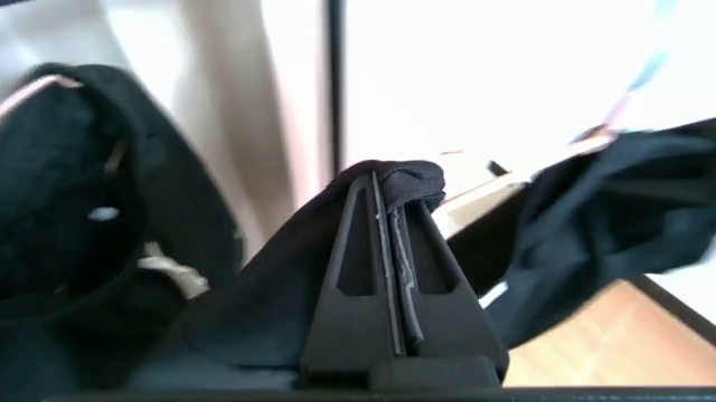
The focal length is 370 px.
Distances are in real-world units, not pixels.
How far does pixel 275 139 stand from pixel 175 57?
24.5 cm

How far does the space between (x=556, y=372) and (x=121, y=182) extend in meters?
1.36

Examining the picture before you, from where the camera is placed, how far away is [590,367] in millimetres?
1195

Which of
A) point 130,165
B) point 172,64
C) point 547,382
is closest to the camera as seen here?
point 130,165

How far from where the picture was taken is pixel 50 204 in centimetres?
30.3

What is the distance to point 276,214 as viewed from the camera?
891 mm

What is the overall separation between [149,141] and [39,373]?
23.1cm

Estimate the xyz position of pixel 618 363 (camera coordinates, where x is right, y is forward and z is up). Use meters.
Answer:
(0.893, 1.201, -0.549)

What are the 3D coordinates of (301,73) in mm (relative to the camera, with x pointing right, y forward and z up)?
(-87, 613, 216)

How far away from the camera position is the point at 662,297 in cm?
130.6

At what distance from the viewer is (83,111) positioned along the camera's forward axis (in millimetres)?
353

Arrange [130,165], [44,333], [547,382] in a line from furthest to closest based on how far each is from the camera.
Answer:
[547,382] → [130,165] → [44,333]

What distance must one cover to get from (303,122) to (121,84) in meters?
0.37

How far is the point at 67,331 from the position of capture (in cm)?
27.4

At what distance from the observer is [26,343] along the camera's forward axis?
0.801ft

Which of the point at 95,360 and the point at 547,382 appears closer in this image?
the point at 95,360

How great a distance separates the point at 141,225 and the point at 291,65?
387 mm

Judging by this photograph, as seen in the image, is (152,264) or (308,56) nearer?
(152,264)

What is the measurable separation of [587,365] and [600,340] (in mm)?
116

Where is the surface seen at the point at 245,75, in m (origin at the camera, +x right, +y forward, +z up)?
(-0.169, 0.570, 0.198)

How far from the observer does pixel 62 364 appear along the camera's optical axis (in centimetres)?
27.4

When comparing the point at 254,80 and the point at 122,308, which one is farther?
the point at 254,80

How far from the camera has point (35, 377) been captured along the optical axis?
0.25m
